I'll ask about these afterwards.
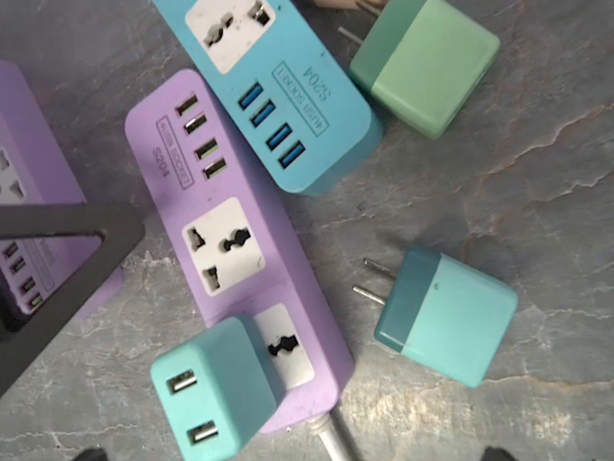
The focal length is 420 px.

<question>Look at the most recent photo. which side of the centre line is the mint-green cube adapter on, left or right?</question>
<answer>Right.</answer>
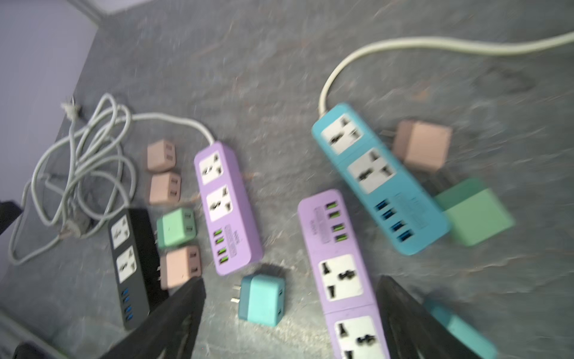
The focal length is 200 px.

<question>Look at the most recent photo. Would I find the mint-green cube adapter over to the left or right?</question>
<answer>Left.</answer>
